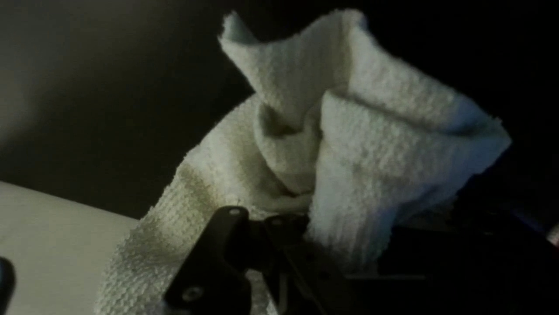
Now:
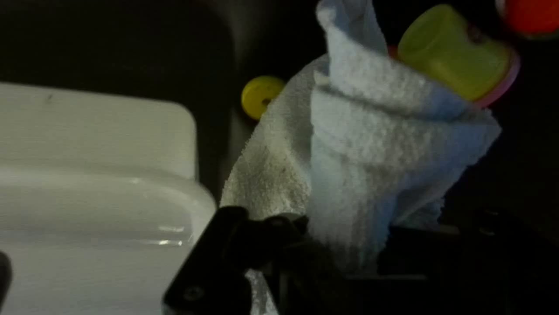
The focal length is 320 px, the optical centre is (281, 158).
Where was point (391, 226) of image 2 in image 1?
moved
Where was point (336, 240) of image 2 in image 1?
moved
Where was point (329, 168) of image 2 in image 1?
moved
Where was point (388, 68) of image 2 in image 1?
moved
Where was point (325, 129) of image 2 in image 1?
moved
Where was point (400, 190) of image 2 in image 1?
on the gripper
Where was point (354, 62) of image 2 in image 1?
moved
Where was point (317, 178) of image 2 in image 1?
moved
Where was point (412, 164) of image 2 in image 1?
moved
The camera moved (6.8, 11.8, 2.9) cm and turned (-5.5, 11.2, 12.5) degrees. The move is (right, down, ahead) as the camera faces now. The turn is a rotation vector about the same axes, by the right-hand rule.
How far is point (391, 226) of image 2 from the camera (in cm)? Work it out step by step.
In image 1: it moved, so can't triangulate
Depth ≈ 12.7 cm
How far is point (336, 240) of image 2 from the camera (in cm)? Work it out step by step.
In image 1: it moved, so can't triangulate
Depth ≈ 11.8 cm
